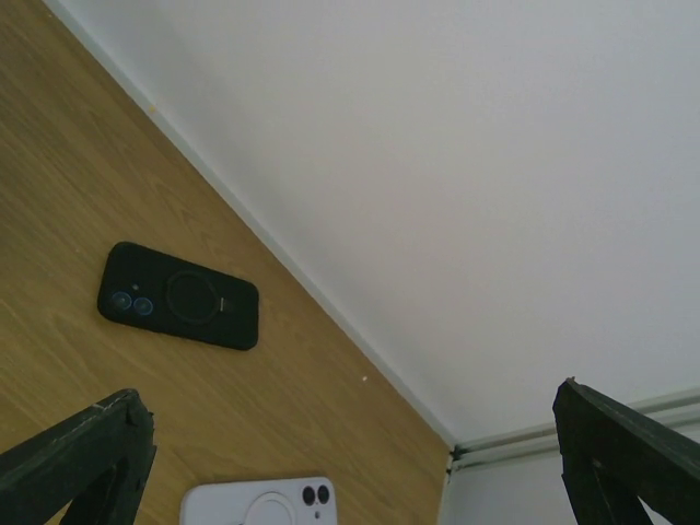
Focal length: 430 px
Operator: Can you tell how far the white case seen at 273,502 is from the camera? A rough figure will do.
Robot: ~14 in.
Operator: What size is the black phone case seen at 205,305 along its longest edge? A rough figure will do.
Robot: ~6 in.
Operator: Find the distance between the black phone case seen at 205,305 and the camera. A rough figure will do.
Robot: ~16 in.
